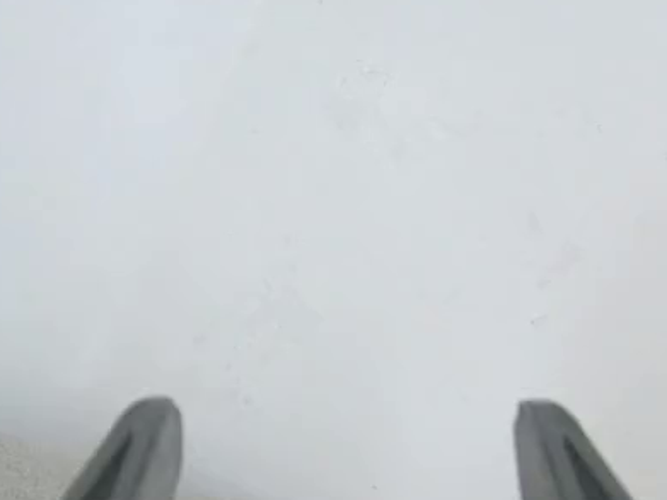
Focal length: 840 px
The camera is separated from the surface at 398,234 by 531 millimetres.
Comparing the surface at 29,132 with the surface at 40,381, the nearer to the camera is the surface at 29,132.
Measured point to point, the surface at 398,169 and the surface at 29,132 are 217 millimetres apart.
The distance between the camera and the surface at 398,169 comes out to 509 millimetres.
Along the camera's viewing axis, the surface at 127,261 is 544 millimetres out.
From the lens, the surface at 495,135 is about 497 millimetres away.
